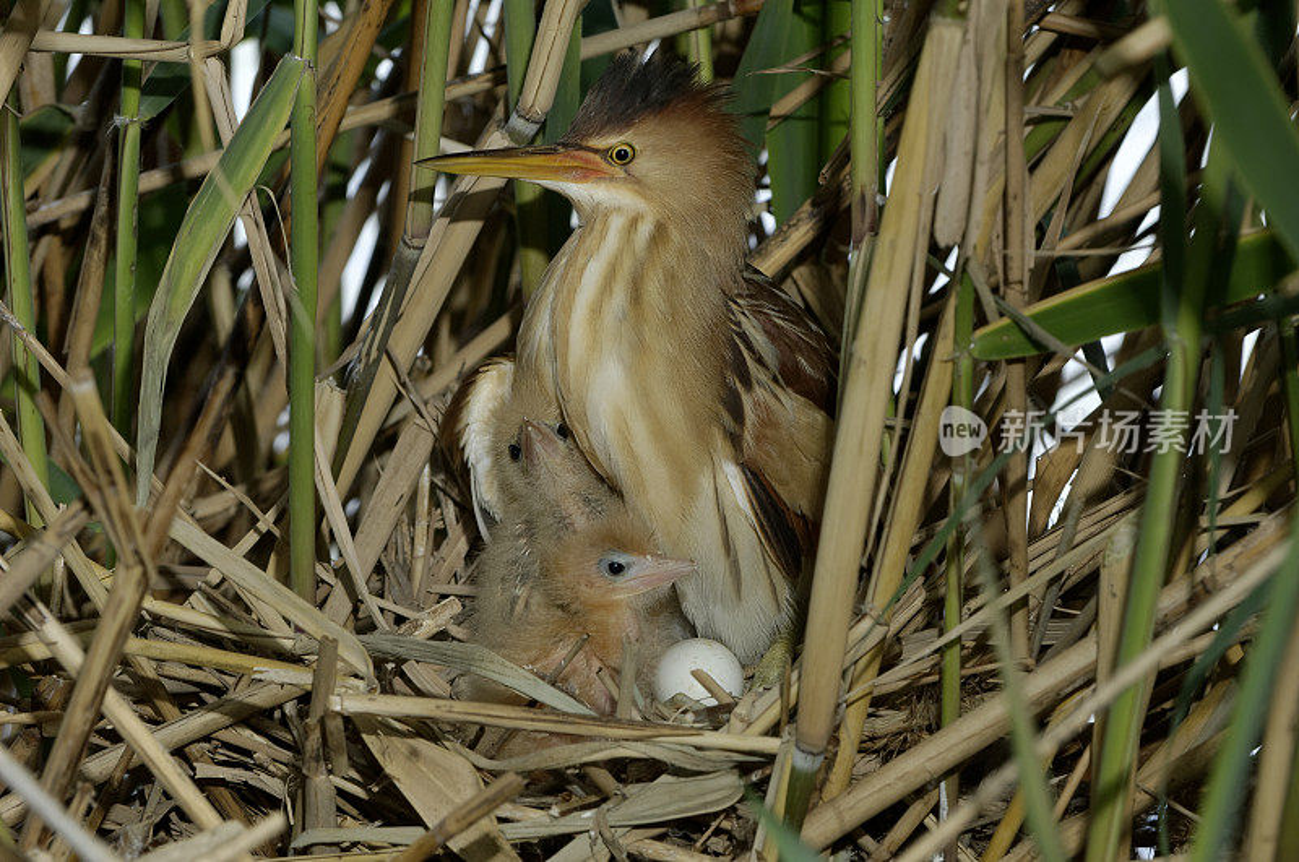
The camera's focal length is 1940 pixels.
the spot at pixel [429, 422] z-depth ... 710 millimeters
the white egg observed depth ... 652 millimeters
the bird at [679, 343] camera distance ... 663 millimeters
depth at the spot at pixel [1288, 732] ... 462 millimeters
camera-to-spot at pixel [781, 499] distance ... 681 millimeters
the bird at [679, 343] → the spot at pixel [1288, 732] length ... 266 millimeters
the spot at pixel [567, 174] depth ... 649 millimeters
